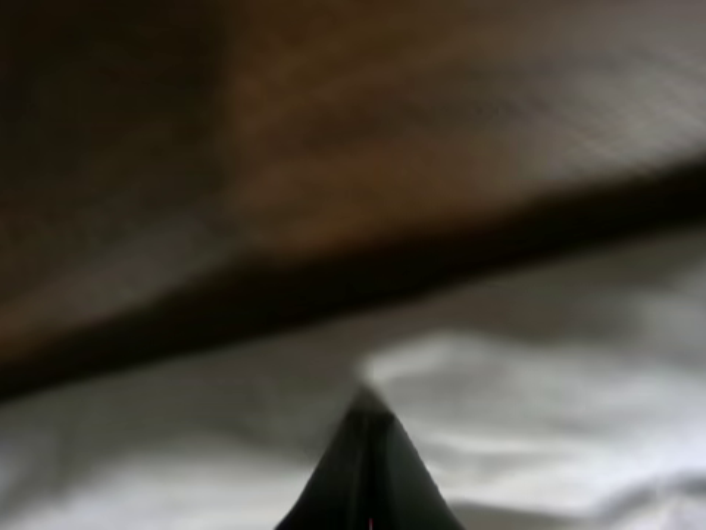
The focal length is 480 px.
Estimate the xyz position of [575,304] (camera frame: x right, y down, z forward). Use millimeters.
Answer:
(39, 7, 82)

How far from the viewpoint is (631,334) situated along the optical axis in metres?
0.080

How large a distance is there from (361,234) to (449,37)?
1.49 inches

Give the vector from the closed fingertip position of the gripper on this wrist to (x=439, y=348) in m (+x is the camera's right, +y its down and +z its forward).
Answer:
(0.013, -0.019, -0.008)

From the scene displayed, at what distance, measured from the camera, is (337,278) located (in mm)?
98

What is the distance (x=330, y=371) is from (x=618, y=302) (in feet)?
0.174

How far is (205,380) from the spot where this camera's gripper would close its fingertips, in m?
0.036

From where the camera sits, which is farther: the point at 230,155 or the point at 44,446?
the point at 44,446

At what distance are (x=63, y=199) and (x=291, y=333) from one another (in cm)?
5.1

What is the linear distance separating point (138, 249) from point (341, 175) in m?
0.044

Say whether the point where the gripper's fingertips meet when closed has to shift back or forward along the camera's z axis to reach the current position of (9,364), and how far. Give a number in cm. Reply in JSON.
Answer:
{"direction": "forward", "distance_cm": 2.2}

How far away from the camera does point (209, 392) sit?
0.319ft

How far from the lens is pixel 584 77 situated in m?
0.074

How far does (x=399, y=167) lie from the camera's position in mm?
84

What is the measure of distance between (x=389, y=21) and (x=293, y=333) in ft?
0.205

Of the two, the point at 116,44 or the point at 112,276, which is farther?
the point at 112,276

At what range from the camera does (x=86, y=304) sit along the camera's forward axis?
10.6 centimetres

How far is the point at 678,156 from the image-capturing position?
8.0cm

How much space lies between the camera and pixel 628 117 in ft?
0.252

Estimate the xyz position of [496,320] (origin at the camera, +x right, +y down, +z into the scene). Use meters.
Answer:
(0.026, 0.010, 0.085)

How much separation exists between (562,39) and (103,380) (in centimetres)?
11.7

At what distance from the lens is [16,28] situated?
0.073 meters

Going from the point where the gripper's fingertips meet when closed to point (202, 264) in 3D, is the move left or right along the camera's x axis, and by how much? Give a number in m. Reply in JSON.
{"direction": "left", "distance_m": 0.034}

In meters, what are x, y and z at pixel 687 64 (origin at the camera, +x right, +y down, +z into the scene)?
(0.052, -0.031, 0.072)

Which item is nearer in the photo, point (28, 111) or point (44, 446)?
point (28, 111)
